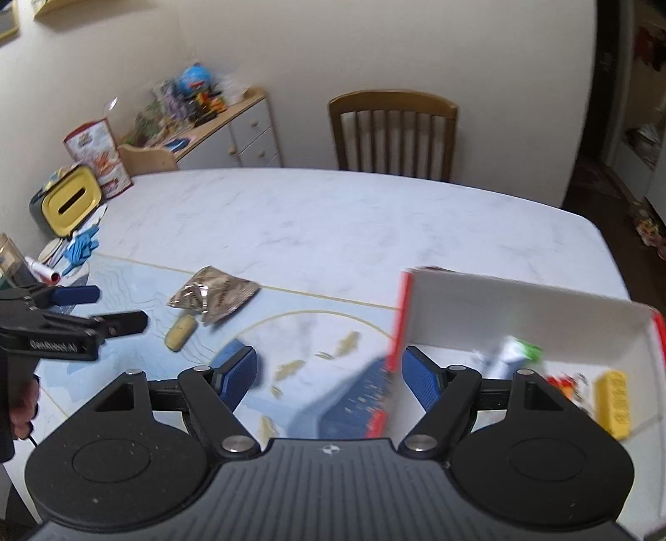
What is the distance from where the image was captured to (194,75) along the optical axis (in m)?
0.98

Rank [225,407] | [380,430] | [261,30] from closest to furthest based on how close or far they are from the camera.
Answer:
[225,407] → [380,430] → [261,30]

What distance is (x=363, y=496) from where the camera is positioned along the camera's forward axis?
4.3 cm

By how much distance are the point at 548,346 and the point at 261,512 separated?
328 mm

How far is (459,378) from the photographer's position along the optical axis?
85 millimetres

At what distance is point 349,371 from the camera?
0.31 metres

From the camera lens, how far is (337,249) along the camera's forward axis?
43.9 cm

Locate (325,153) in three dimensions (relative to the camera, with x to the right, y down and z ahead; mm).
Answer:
(-21, -533, 1269)

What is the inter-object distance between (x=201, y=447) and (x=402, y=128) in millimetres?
1153

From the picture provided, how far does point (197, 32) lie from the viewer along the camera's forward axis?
917 millimetres

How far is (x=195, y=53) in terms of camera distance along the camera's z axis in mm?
996

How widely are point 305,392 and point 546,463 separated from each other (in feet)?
0.92

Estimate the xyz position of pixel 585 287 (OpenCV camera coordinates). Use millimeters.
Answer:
(362, 14, 333)

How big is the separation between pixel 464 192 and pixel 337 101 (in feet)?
2.21

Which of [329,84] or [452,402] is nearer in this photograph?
[452,402]

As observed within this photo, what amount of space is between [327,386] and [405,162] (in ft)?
3.33

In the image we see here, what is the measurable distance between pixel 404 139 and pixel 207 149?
0.69 meters

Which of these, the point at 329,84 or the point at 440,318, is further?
the point at 329,84

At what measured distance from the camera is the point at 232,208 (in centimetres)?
55.2

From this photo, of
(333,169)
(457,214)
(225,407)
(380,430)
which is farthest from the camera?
(333,169)

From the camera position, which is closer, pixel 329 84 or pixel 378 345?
pixel 378 345

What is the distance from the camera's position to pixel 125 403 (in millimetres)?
72

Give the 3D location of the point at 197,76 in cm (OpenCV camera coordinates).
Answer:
(-53.3, -81.0, 98.3)
